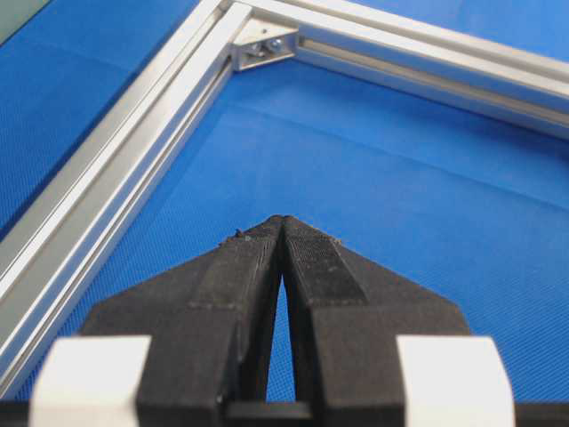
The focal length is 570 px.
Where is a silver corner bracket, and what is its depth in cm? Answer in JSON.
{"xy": [263, 42], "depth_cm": 31.3}
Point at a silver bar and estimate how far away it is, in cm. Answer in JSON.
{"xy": [103, 200], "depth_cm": 22.8}
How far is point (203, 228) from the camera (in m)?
0.257
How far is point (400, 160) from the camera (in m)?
0.288
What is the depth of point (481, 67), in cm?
28.3
